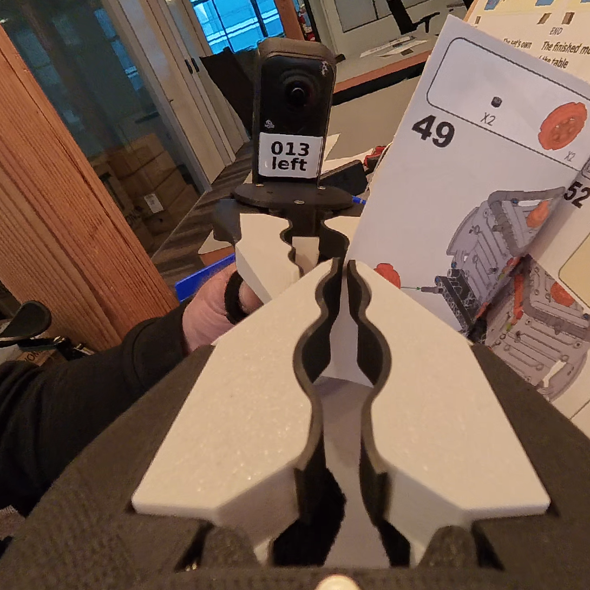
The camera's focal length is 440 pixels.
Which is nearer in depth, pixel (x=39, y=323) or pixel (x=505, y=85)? Pixel (x=505, y=85) is closer to the camera.
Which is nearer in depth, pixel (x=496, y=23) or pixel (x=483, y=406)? Pixel (x=483, y=406) is closer to the camera.
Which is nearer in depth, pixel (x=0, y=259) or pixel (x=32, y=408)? Pixel (x=32, y=408) is closer to the camera.
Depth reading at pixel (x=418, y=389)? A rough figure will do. About 3 in from the camera.
